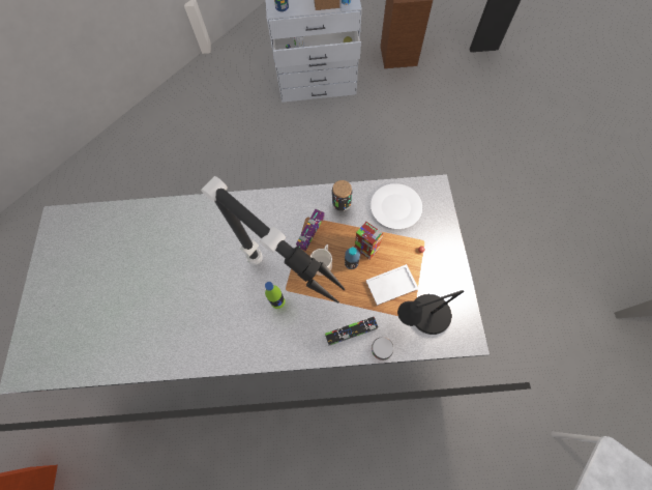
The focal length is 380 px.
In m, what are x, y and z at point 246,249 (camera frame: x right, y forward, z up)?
(-0.316, 1.512, -0.017)

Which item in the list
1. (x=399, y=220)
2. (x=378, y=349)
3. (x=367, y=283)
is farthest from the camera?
(x=399, y=220)

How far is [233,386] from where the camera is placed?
7.520 feet

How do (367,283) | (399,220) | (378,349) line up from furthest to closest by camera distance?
(399,220)
(367,283)
(378,349)

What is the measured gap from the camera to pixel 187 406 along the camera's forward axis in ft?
7.399

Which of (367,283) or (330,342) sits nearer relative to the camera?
(330,342)

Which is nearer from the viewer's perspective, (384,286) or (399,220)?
(384,286)

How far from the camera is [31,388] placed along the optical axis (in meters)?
1.464

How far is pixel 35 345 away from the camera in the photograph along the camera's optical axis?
5.019 ft

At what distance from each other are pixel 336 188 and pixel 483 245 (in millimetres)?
1448

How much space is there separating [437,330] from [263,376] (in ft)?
4.090

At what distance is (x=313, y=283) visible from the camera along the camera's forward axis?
1132 mm

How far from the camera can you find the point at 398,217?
171.0cm

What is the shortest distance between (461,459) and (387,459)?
16.02 inches

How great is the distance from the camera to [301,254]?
1125 mm

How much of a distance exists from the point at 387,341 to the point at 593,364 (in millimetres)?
1638

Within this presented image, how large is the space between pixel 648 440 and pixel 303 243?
88.37 inches

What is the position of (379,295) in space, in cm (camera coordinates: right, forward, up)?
(22.1, 157.1, -21.1)

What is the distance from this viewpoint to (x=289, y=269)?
162.9cm

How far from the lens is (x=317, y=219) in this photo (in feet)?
5.508

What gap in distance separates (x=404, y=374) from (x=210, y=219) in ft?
4.787

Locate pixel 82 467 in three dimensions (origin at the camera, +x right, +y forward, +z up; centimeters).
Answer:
(-138.1, 214.3, -126.2)
